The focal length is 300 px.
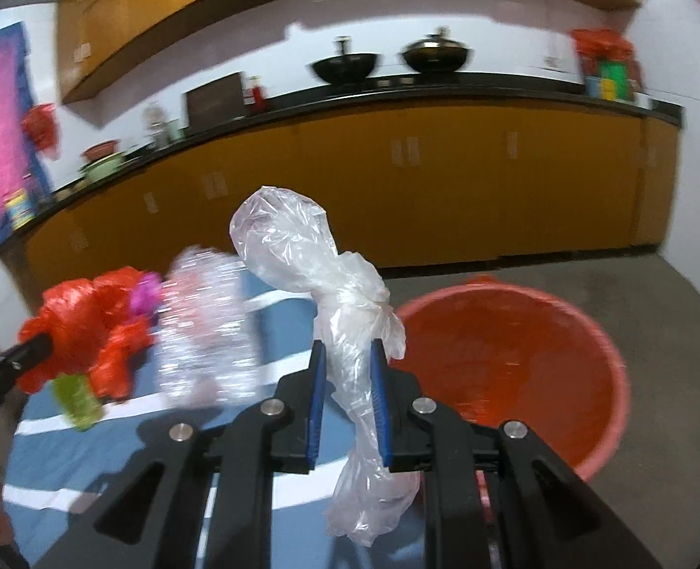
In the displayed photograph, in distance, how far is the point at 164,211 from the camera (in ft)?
3.917

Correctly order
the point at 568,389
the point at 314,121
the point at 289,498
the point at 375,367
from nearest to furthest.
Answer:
the point at 375,367, the point at 289,498, the point at 568,389, the point at 314,121

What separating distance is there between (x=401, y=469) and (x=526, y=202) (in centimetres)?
123.6

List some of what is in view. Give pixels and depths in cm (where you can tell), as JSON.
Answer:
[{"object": "clear bag", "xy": [311, 270]}, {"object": "red-lined bin", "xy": [511, 353], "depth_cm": 37.5}]

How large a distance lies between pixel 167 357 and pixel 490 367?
1.369 feet

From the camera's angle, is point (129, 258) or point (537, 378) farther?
point (129, 258)

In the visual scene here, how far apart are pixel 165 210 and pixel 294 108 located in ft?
2.558

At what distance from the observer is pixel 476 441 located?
0.227 feet

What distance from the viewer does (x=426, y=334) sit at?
36.7 centimetres

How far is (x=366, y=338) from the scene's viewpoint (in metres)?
0.123

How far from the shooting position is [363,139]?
97.3 centimetres

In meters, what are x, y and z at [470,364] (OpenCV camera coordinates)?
(0.175, 0.116, 0.403)

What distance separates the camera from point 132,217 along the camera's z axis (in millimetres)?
1224

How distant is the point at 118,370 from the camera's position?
269mm

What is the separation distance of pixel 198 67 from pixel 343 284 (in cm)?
192.8

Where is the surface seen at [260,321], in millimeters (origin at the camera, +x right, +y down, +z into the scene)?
(-114, 48, 371)

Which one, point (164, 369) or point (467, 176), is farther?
point (467, 176)

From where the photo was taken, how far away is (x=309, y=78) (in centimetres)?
129.9
